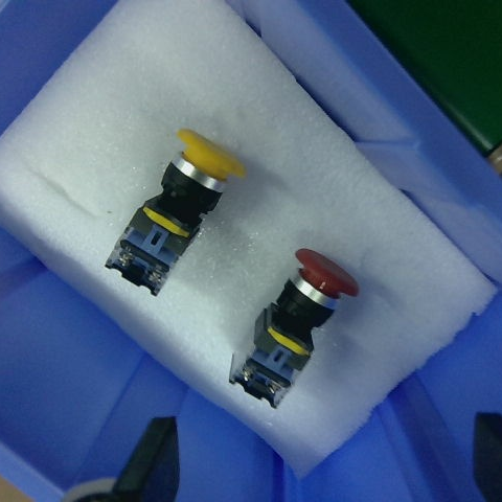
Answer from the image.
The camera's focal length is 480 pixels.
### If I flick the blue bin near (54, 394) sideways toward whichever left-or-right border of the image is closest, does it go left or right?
left

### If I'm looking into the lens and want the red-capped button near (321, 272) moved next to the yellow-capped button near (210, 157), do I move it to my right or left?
right

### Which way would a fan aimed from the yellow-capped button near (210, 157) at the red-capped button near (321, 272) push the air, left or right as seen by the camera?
right

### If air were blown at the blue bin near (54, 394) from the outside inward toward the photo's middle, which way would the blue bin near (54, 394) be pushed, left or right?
right

